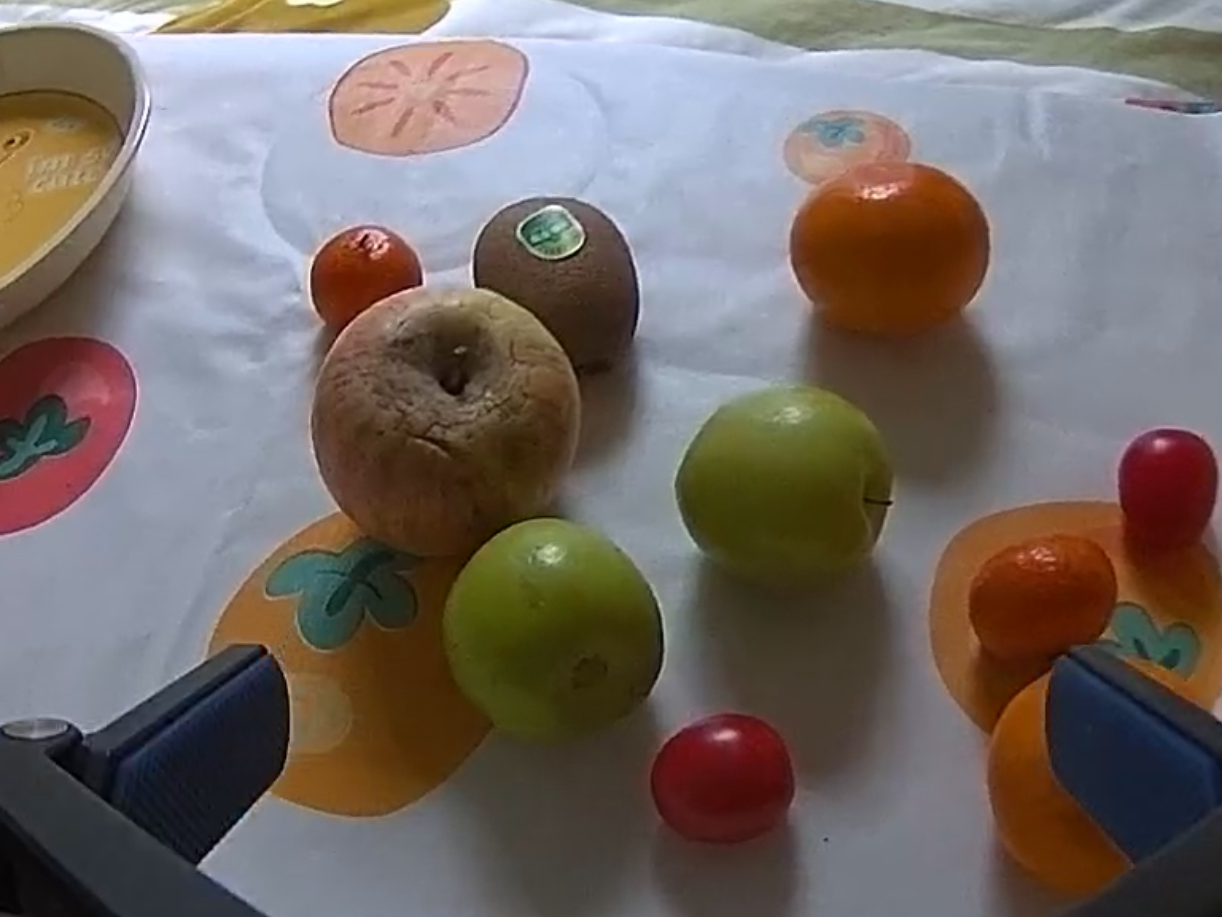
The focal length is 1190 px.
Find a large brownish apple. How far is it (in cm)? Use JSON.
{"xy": [443, 398], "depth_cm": 29.7}
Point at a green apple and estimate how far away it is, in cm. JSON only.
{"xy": [786, 470], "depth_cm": 29.2}
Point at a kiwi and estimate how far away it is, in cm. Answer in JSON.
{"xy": [557, 255], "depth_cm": 35.6}
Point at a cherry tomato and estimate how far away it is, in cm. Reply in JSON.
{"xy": [716, 772], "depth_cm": 26.3}
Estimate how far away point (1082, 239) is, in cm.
40.1
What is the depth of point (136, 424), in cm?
36.7
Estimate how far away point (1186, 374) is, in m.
0.360
